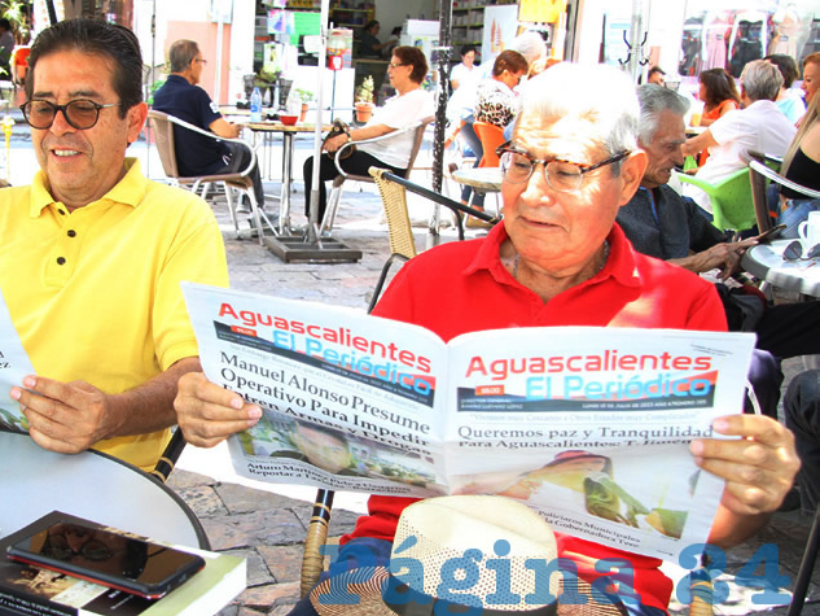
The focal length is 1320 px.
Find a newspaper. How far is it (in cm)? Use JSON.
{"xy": [482, 411], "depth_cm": 118.6}
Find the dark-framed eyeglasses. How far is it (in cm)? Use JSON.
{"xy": [552, 167], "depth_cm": 146.1}
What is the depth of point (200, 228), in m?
1.674
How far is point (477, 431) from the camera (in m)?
1.197
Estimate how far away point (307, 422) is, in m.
1.286
